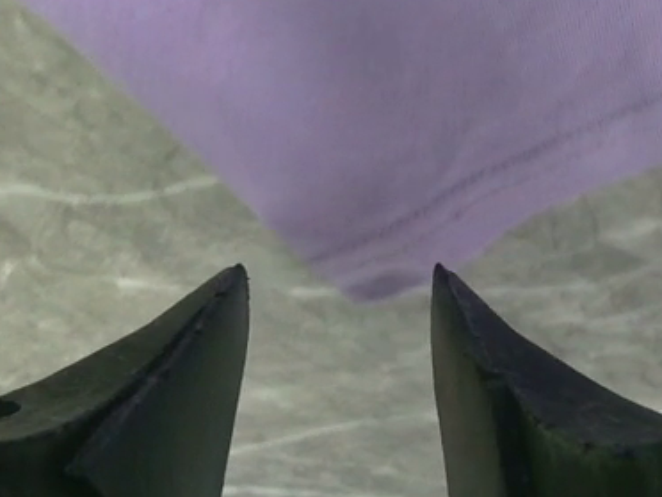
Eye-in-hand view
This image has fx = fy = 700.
Need depth of the spot at pixel (358,391) from the camera. Report lengths in m.
0.228 m
What distance separates the spot at pixel (652,282) from the camera? Report lengths in m.
0.193 m
Looking at this photo, what's the depth of the spot at pixel (317,350)? Report lengths in m.
0.208 m
Say the depth of the spot at pixel (372,442). Report lengths in m.
0.258 m
What's the z-distance of the spot at pixel (93,68) from the camera? Report lengths in m.
0.131 m
I want to know how far the spot at pixel (185,289) is from the camera. Report lengths in m.
0.183 m
From where this photo was taken, how far away is the spot at pixel (540,246)? Report lengths in m.
0.178 m
